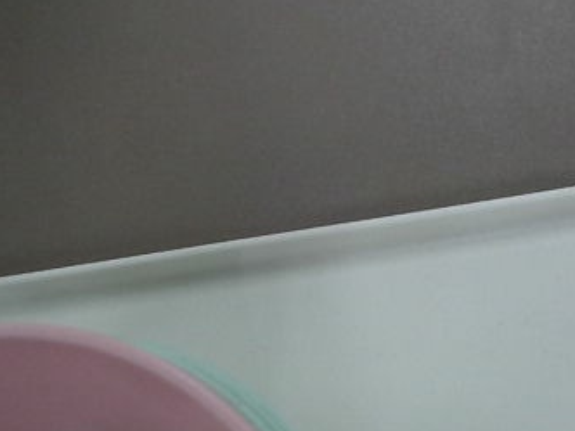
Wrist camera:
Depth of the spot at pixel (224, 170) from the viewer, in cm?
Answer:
Looking through the camera, the spot at pixel (224, 170) is about 27.6 cm away.
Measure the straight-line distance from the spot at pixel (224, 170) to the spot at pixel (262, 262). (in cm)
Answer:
The segment joining the spot at pixel (224, 170) and the spot at pixel (262, 262) has a length of 3.5 cm.
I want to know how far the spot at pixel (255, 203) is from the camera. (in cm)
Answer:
The estimated depth of the spot at pixel (255, 203) from the camera is 27.3 cm.
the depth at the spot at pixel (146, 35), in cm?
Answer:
Seen from the camera, the spot at pixel (146, 35) lies at a depth of 28.9 cm.
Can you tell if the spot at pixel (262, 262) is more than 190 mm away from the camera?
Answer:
Yep.
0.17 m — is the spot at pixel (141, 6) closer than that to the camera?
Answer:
Nope.
